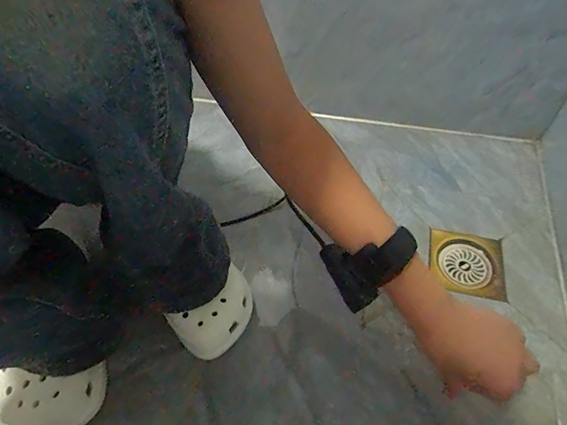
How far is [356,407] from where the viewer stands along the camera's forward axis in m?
0.409

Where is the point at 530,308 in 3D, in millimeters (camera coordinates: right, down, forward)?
(328, 128, 473)

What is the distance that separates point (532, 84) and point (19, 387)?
78.0 centimetres

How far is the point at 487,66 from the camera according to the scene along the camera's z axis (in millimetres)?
569

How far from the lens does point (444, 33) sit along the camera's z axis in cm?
55.6

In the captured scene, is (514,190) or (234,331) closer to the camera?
(234,331)

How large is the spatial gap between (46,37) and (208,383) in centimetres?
38.5

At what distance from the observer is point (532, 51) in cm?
50.4

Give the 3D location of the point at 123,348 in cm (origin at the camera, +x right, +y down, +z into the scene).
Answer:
(-19.4, 16.5, 43.4)

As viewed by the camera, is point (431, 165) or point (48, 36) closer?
point (48, 36)

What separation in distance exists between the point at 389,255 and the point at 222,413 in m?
0.274

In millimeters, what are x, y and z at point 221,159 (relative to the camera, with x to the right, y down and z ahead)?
(-112, -96, 645)

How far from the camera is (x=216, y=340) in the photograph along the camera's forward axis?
406 millimetres

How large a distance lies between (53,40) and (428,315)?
319 millimetres

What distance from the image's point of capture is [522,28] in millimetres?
485

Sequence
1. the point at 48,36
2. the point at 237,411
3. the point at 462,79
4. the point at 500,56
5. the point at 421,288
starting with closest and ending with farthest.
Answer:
the point at 48,36, the point at 421,288, the point at 237,411, the point at 500,56, the point at 462,79

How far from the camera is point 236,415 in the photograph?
40.9 cm

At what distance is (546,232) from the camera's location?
0.520m

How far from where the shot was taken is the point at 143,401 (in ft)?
1.353

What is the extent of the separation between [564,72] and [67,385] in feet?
2.436

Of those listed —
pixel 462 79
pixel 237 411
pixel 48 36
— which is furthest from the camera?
pixel 462 79

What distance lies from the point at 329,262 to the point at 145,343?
10.04 inches

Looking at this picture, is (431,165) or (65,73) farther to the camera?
(431,165)
